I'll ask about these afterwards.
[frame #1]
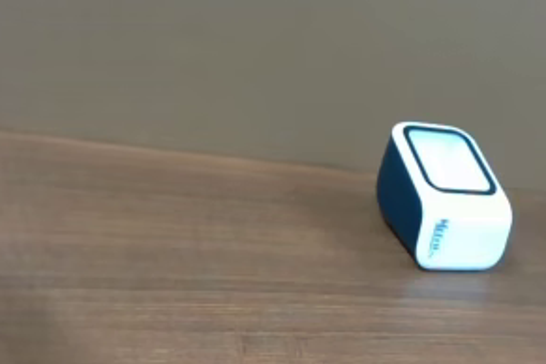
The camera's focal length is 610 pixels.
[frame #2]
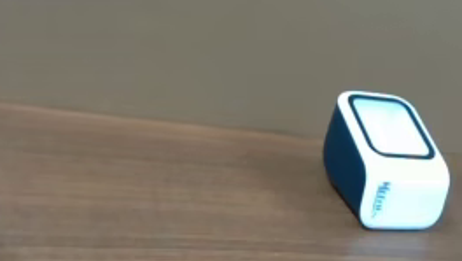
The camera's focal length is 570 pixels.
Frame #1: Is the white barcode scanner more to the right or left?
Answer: Right.
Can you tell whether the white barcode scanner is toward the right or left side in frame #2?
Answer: Right.
